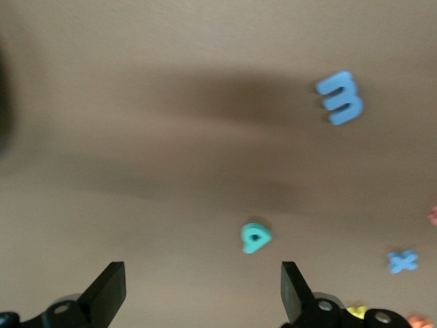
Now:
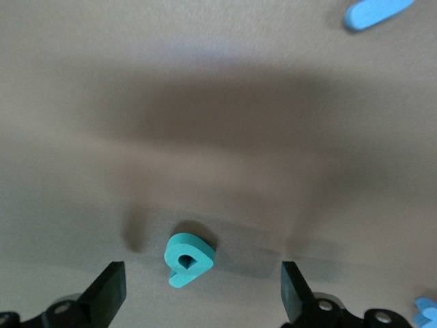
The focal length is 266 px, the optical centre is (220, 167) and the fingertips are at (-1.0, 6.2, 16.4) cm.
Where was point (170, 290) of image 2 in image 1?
[242, 255]
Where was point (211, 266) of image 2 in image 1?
[270, 239]
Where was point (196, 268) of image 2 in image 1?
[261, 241]
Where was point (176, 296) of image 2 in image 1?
[247, 259]
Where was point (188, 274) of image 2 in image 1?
[255, 245]
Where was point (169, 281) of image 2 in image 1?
[244, 250]
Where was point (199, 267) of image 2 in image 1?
[262, 241]
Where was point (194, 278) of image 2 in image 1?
[260, 247]
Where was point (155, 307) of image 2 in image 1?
[233, 267]
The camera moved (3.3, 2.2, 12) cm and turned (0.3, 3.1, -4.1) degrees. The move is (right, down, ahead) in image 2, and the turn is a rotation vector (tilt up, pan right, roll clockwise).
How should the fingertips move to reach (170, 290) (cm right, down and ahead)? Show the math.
Match in image 1: (242, 255)
Lens distortion: small
Corrected for the turn = (242, 255) rotated by (-0.3, -3.1, 4.1) degrees = (221, 257)
Shift in x = 221 - 170 = 51 px
Pixels from centre = 221 - 220 = 1 px
Depth = (focal length * move right - pixels from centre * move ahead) / shift = (266 * 3.3 - 1 * 12) / 51 = (877.8 - 12) / 51 = 865.8 / 51 = 17.0 cm
Right of the camera = (x - centre x) * depth / focal length = (170 - 220) * 17.0 / 266 = -3.2 cm
Down from the camera = (y - centre y) * depth / focal length = (290 - 167) * 17.0 / 266 = 7.9 cm
From the fingertips = (right, down, depth) - fingertips = (-3.2, 7.9, 17.0) - (-1.0, 6.2, 16.4) = (-2.2, 1.7, 0.6) cm
Would the fingertips close on that exact spot? maybe
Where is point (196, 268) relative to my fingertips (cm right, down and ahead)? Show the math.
Match in image 1: (261, 241)
Lens distortion: small
Corrected for the turn = (261, 241) rotated by (-0.3, -3.1, 4.1) degrees = (241, 244)
Shift in x = 241 - 196 = 45 px
Pixels from centre = 241 - 220 = 21 px
Depth = (focal length * move right - pixels from centre * move ahead) / shift = (266 * 3.3 - 21 * 12) / 45 = (877.8 - 252) / 45 = 625.8 / 45 = 13.9 cm
Right of the camera = (x - centre x) * depth / focal length = (196 - 220) * 13.9 / 266 = -1.3 cm
Down from the camera = (y - centre y) * depth / focal length = (268 - 167) * 13.9 / 266 = 5.3 cm
From the fingertips = (right, down, depth) - fingertips = (-1.3, 5.3, 13.9) - (-1.0, 6.2, 16.4) = (-0.3, -0.9, -2.5) cm
Would the fingertips close on that exact spot? maybe
